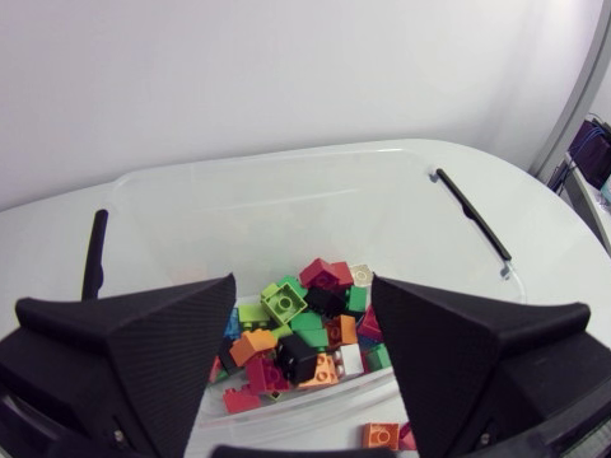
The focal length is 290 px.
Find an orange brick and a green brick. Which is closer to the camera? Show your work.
Orange brick: at (381, 433), depth ≈ 21.2 cm
Green brick: at (284, 304), depth ≈ 28.0 cm
Comparison: 21.2 < 28.0
Answer: orange brick
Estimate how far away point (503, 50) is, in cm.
55.6
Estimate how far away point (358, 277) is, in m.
0.33
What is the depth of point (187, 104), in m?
0.41
